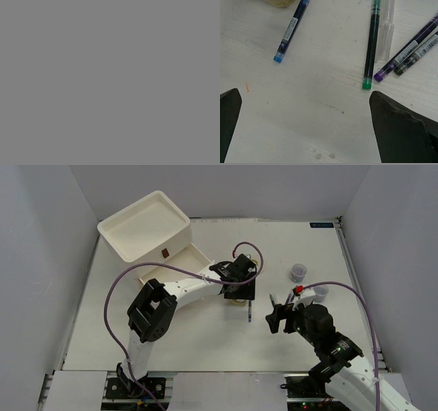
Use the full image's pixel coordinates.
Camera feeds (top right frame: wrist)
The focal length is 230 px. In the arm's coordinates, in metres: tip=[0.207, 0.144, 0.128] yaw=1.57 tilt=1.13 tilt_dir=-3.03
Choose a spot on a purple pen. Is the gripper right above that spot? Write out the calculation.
Purple pen: at (410, 47)
Where the gripper would land: (331, 108)
Error right in the image: about 0.087 m
Error up in the image: about 0.063 m
Image right, in the arm's axes = (cos(yaw), sin(yaw)) = (cos(1.57), sin(1.57)) = (0.001, 1.000)
Image up, in the arm's axes = (-sin(yaw), cos(yaw)) = (-1.000, 0.001)
Move = error right * image right + error up * image up = 0.087 * (0.001, 1.000) + 0.063 * (-1.000, 0.001) = (-0.063, 0.087) m
New position = tip + move = (0.207, 0.144) + (-0.063, 0.087) = (0.144, 0.231) m
Distance to move = sqrt((-0.063)^2 + 0.087^2) = 0.107 m
Lined up (within 0.02 m)? 0.107 >= 0.02, so no
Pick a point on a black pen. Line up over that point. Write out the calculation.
Black pen: at (437, 39)
Where the gripper would land: (331, 108)
Error right in the image: about 0.115 m
Error up in the image: about 0.071 m
Image right, in the arm's axes = (cos(yaw), sin(yaw)) = (cos(1.57), sin(1.57)) = (0.001, 1.000)
Image up, in the arm's axes = (-sin(yaw), cos(yaw)) = (-1.000, 0.001)
Move = error right * image right + error up * image up = 0.115 * (0.001, 1.000) + 0.071 * (-1.000, 0.001) = (-0.071, 0.115) m
New position = tip + move = (0.207, 0.144) + (-0.071, 0.115) = (0.136, 0.259) m
Distance to move = sqrt((-0.071)^2 + 0.115^2) = 0.135 m
Already lined up (within 0.02 m)? 0.135 >= 0.02, so no
